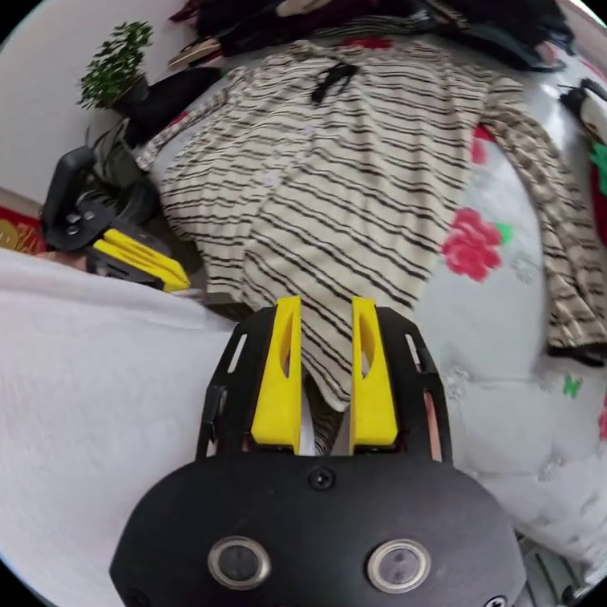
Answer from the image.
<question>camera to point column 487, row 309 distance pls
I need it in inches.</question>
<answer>6.3 in</answer>
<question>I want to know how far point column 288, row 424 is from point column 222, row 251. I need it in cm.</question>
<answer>24.2 cm</answer>
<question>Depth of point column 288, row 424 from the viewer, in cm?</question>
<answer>6.1 cm</answer>
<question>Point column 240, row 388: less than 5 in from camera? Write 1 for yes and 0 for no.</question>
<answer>1</answer>
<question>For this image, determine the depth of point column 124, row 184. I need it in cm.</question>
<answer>93.4 cm</answer>
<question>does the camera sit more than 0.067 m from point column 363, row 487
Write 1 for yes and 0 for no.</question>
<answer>0</answer>
